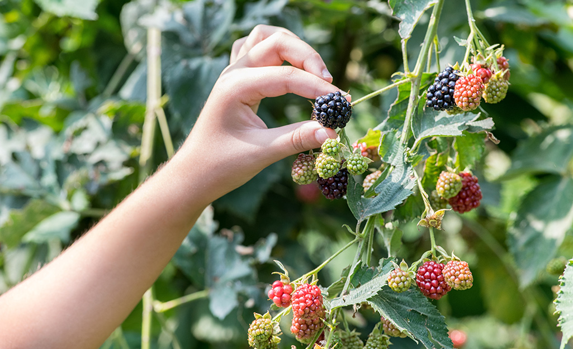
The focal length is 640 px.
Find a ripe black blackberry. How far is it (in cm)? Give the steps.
Pixel: (442, 90)
Edge pixels: (435, 110), (452, 67)
Apparent span = √((452 - 435)² + (110 - 67)²) = 46 px
Real span ≈ 2.8 cm
Distance from the camera = focal length × real span / apparent span = 640 × 2.8 / 46 = 39.0 cm
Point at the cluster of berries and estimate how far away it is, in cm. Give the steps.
Pixel: (431, 278)
Edge pixels: (389, 286), (471, 272)
Apparent span = √((471 - 389)² + (286 - 272)²) = 83 px
Real span ≈ 4.7 cm
Distance from the camera = focal length × real span / apparent span = 640 × 4.7 / 83 = 36.2 cm
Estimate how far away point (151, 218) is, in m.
0.449
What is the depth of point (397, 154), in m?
0.395
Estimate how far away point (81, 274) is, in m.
0.454
